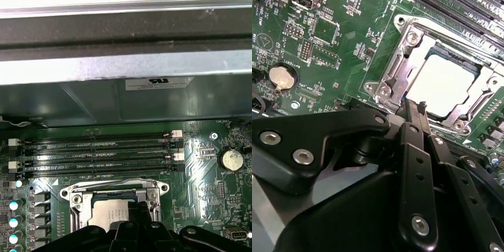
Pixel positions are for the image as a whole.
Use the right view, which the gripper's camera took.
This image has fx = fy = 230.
- Work out how far the cpu cover at pixel (x=396, y=63) is from the camera's viewpoint. Use m. Reply in plain English.
- It's roughly 0.167m from the lens.
- Which is nearer in depth, pixel (x=266, y=70) or pixel (x=453, y=8)? Reply in plain English.
- That's pixel (x=453, y=8).
- Relative to pixel (x=279, y=174), how far back does pixel (x=469, y=45) sit? Use m. Reply in plain English.
- Estimated 0.088m.
- Where along the depth axis is pixel (x=286, y=117), counting from the camera? Use m. Reply in plain English.
- The camera is 0.085m from pixel (x=286, y=117).
- From the camera, how far is pixel (x=415, y=152)? Use m. Reply in plain English.
- It's about 0.095m away.
